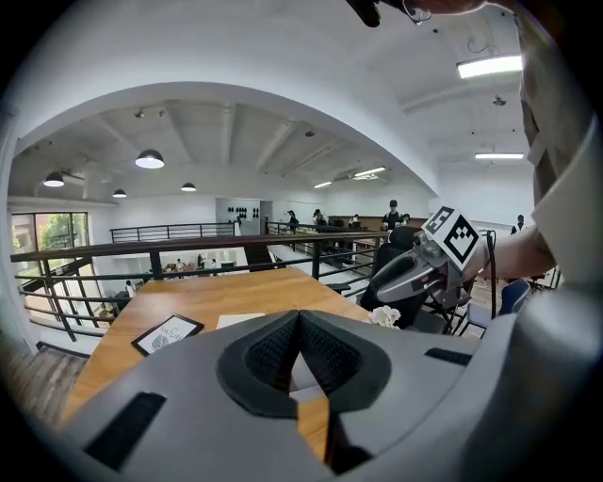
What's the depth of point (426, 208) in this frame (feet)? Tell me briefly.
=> The distance between the lens and point (426, 208) is 12.5 ft.
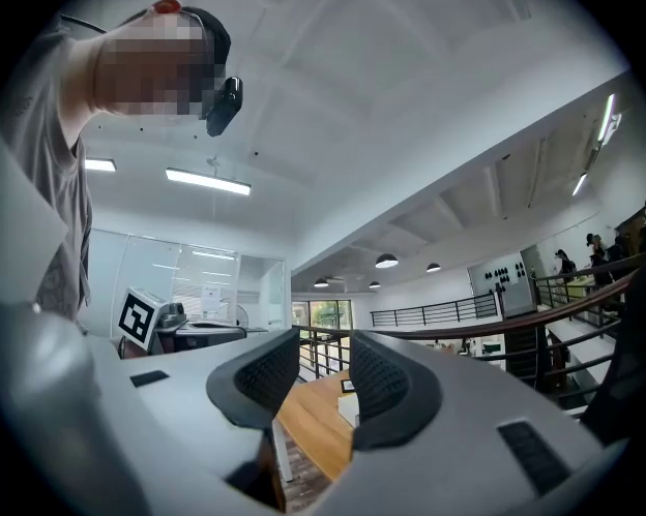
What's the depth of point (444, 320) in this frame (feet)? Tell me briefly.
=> The distance between the lens and point (444, 320) is 16.8 ft.
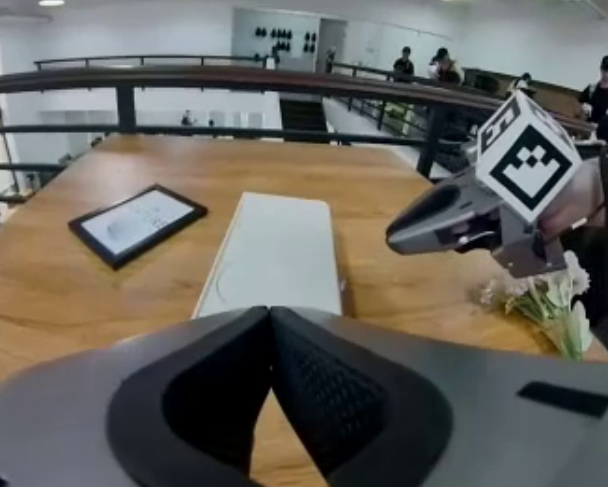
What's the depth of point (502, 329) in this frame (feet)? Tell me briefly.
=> The distance between the lens and point (502, 329) is 1.2 ft.
